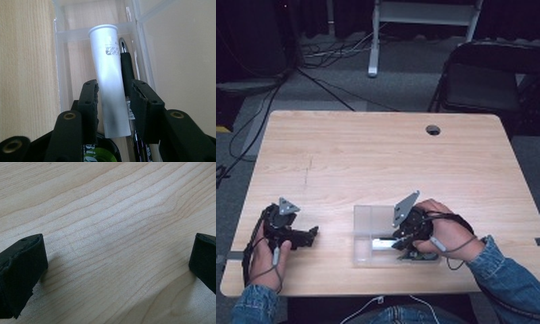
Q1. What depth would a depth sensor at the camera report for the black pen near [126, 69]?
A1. 4.3 in.

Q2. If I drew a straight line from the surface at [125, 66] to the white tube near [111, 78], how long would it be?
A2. 0.8 in.

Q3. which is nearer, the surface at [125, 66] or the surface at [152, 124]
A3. The surface at [152, 124].

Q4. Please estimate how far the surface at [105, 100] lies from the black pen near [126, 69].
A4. 1.2 in.

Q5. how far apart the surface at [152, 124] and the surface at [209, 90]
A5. 3.8 in.

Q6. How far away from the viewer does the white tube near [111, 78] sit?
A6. 3.7 in.

